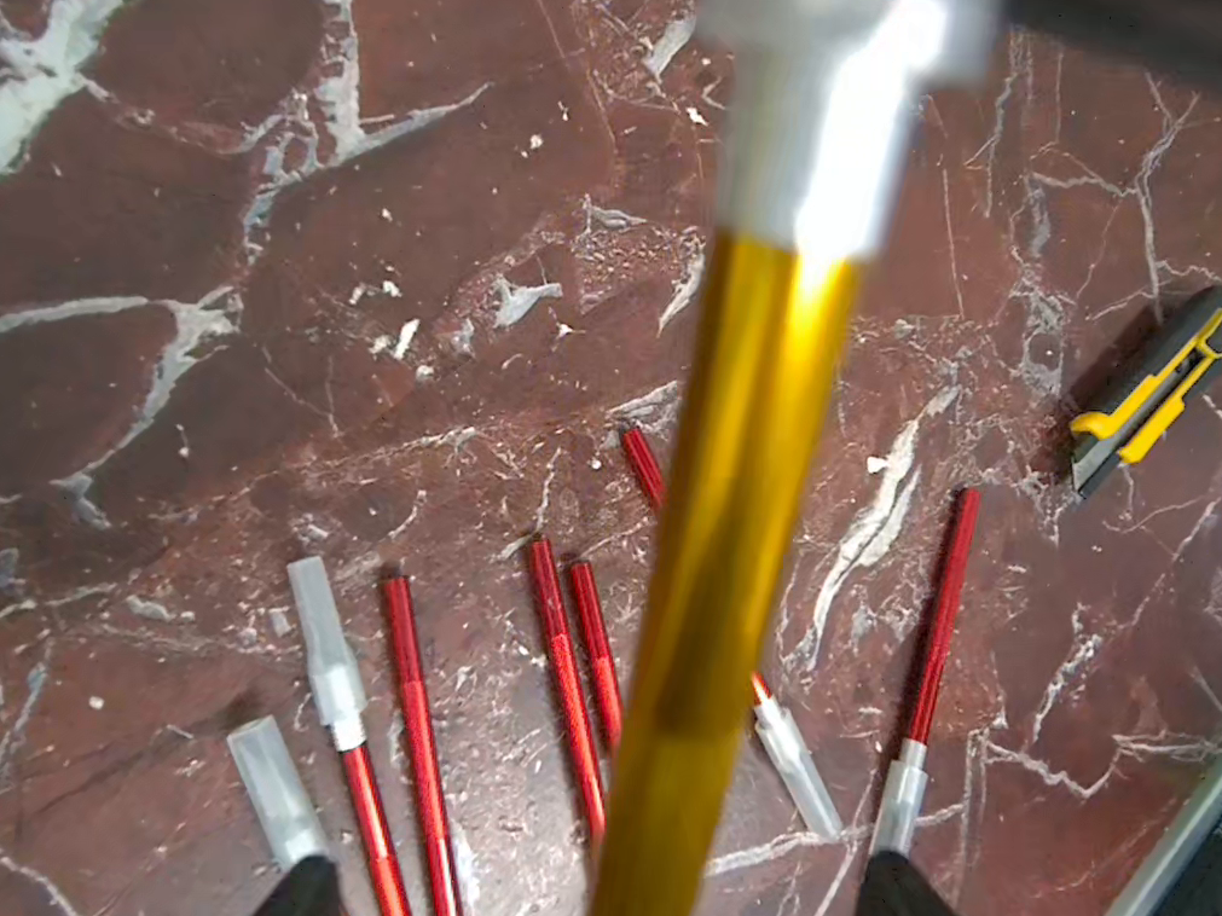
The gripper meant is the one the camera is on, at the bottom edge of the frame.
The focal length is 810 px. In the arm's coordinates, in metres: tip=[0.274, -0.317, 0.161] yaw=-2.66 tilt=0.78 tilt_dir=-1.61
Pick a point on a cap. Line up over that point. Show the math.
Cap: at (337, 688)
Spot straight below the gripper: (370, 722)
Gap right in the image ≈ -0.009 m
Gap up in the image ≈ 0.008 m
Image right, in the arm's axes = (cos(yaw), sin(yaw)) = (cos(-2.66), sin(-2.66)) = (-0.886, -0.463)
Image up, in the arm's axes = (-sin(yaw), cos(yaw)) = (0.463, -0.886)
Move = gap right × image right + gap up × image up = -0.009 × (-0.886, -0.463) + 0.008 × (0.463, -0.886) = (0.012, -0.003) m
Target = tip + move = (0.274, -0.317) + (0.012, -0.003) = (0.286, -0.320) m
Distance to move = √(0.012² + (-0.003)²) = 0.012 m
Lined up already (within 0.02 m)? 0.012 < 0.02, so yes
